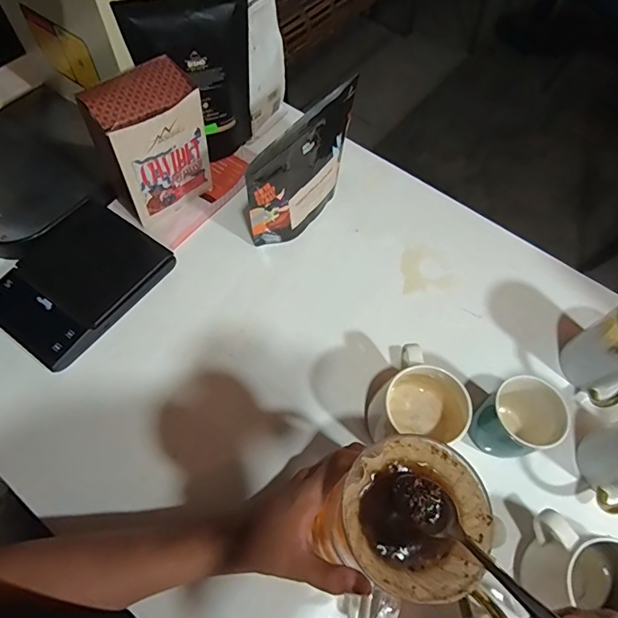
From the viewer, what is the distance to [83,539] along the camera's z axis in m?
0.371

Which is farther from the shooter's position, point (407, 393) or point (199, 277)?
point (199, 277)

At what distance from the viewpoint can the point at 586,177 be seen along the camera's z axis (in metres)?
2.201

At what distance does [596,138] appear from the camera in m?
2.180

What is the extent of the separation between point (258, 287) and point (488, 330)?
27.8 cm

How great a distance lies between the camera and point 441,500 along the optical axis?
27.5 centimetres

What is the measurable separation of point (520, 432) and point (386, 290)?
214mm

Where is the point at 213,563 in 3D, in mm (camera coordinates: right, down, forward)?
(-77, 207, 355)

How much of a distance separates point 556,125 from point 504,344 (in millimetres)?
2290

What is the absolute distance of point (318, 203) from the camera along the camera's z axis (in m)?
0.569

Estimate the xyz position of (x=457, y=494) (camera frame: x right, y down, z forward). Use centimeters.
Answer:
(9.9, 12.4, 29.2)

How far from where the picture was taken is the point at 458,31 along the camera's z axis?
223.7 centimetres

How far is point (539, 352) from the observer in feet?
1.681

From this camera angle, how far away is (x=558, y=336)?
0.521 metres

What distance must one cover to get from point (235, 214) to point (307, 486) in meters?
0.367

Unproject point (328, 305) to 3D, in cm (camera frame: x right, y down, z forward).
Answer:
(2.4, -0.4, 52.4)

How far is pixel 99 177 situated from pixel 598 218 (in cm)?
210.9

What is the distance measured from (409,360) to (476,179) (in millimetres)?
1641

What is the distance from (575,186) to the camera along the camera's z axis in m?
2.227

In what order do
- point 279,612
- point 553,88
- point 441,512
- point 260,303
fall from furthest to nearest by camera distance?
point 553,88, point 260,303, point 279,612, point 441,512

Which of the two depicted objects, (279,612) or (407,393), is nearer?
(279,612)

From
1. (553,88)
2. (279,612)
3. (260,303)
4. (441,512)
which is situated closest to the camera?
(441,512)
